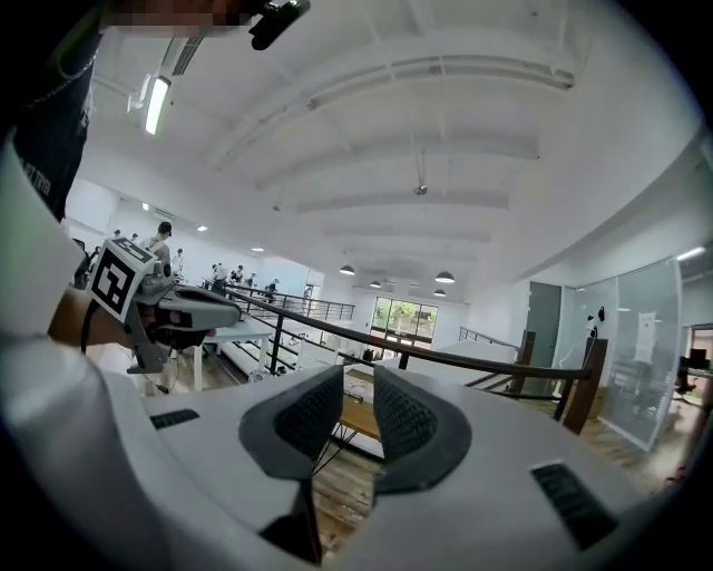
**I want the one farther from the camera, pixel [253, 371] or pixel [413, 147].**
Of pixel [253, 371] and pixel [413, 147], the more distant from the viewpoint is pixel [413, 147].

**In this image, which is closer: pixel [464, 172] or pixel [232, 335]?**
Of pixel [464, 172] and pixel [232, 335], the one in front from the camera's view is pixel [232, 335].

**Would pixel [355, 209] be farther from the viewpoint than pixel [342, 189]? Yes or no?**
Yes.

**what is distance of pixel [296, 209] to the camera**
From the viewpoint of this photo, pixel [296, 209] is 507 cm away.

